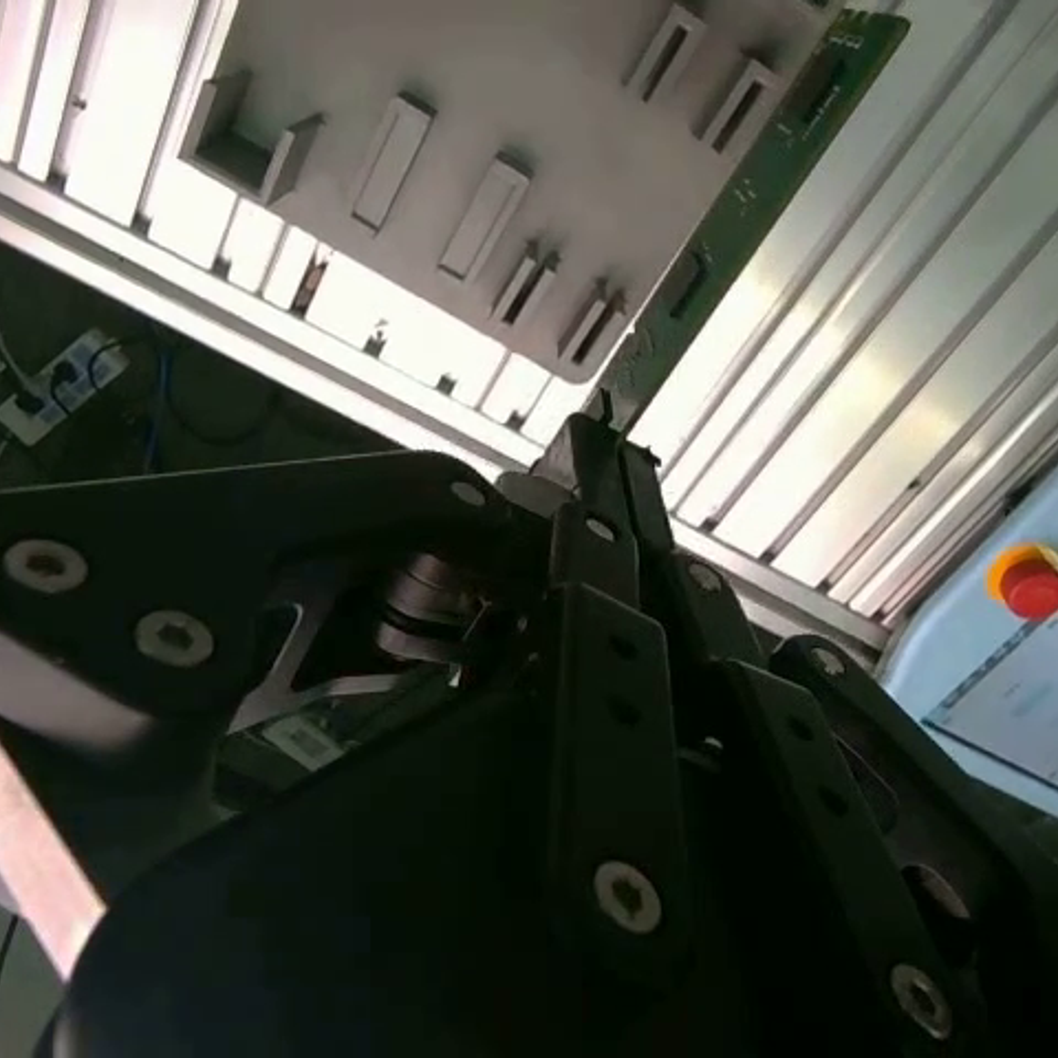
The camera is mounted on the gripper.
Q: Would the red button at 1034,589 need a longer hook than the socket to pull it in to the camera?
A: No.
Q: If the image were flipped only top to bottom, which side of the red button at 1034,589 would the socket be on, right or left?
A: Left.
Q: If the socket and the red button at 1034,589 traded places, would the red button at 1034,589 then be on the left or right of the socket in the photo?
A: Left.
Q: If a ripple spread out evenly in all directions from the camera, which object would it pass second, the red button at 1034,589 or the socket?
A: The socket.
